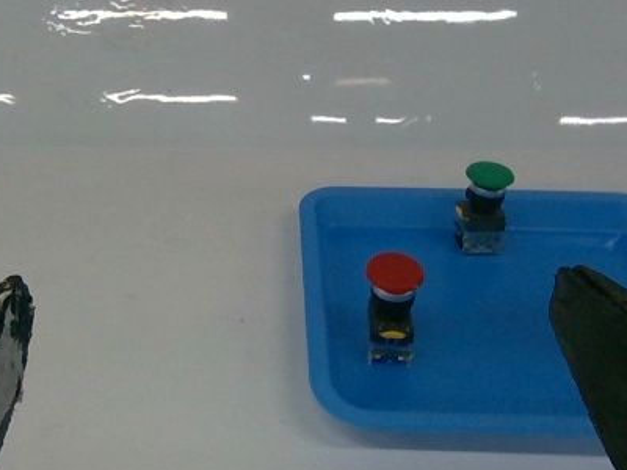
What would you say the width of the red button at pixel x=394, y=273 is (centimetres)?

roughly 3.5 cm

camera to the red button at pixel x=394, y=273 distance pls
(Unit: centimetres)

roughly 41.3 cm

